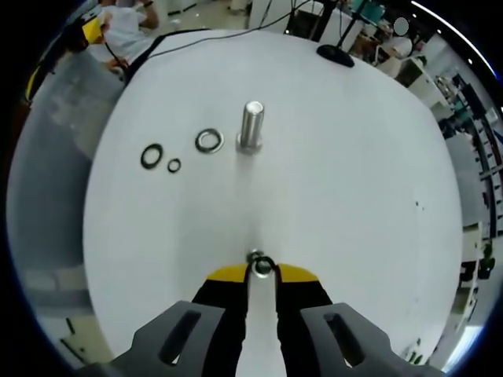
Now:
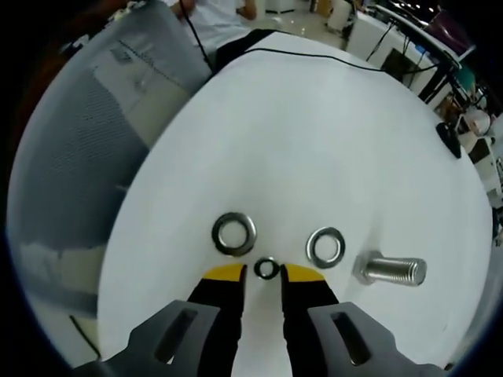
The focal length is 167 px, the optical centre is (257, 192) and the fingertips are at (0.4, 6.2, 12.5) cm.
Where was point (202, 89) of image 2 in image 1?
[120, 98]
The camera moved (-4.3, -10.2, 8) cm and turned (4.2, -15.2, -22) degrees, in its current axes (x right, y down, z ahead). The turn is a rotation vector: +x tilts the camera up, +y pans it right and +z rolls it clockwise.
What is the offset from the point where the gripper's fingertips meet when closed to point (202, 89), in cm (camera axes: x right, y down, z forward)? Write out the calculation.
Match in image 1: (120, 98)
Lens distortion: too large to triangulate
Depth ≈ 18.2 cm
Right of the camera ≈ -7.2 cm
Down from the camera ≈ -13.7 cm
Offset = (right, down, depth) - fingertips = (-7.2, -13.7, 18.2) - (0.4, 6.2, 12.5) = (-7.6, -19.9, 5.7) cm
Would the fingertips close on that exact spot? no
